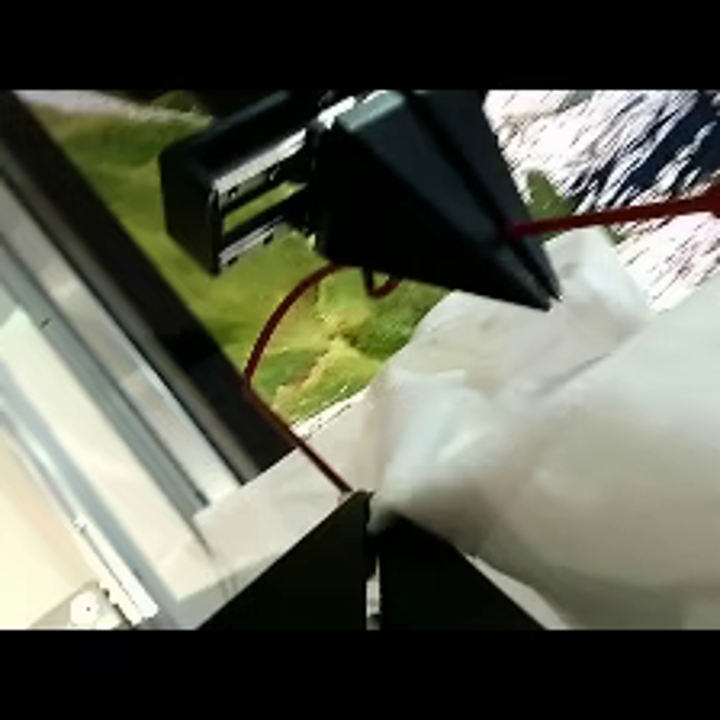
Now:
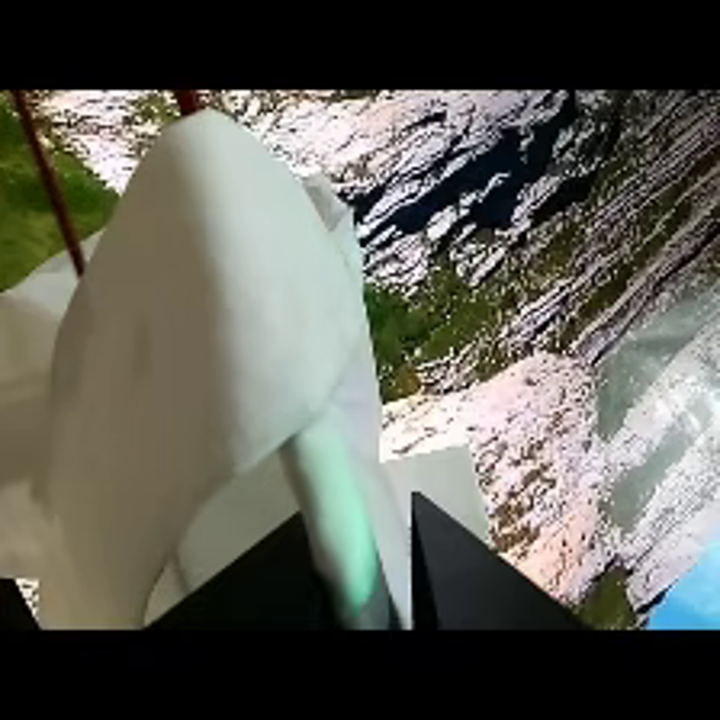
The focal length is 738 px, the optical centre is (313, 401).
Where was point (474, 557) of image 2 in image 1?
on the gripper
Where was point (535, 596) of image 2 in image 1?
on the gripper
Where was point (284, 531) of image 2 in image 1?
on the gripper
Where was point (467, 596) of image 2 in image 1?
on the gripper
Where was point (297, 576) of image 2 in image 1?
on the gripper
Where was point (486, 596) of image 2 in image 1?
on the gripper
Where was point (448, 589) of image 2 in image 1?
on the gripper
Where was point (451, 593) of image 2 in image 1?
on the gripper
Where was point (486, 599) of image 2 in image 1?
on the gripper
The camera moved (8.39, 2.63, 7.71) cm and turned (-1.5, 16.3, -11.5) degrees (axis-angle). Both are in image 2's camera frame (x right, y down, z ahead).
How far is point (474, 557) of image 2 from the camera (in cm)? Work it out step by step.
In image 1: it moves with the camera, so can't triangulate
Depth ~ 12.9 cm
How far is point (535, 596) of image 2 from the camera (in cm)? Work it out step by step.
In image 1: it moves with the camera, so can't triangulate
Depth ~ 11.4 cm
